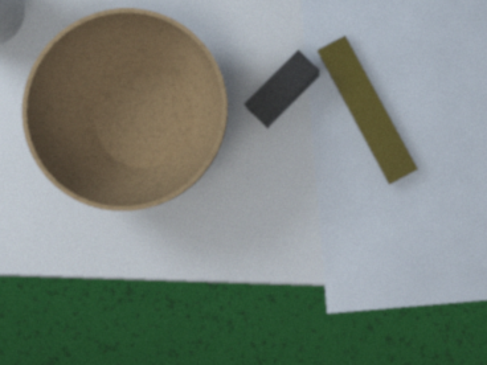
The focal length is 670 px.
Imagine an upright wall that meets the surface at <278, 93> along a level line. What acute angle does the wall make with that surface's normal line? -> 0°
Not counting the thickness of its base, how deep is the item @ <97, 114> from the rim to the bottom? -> 0.066 meters
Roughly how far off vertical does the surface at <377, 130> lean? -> 90°
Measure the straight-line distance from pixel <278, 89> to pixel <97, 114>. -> 0.164 meters
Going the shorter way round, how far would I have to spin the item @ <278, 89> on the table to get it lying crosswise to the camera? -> 45°
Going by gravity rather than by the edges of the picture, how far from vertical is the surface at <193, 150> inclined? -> 43°
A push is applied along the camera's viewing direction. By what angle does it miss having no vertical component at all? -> 84°
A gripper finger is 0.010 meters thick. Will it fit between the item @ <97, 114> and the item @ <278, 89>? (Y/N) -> Y
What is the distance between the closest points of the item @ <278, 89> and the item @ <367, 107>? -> 0.009 meters
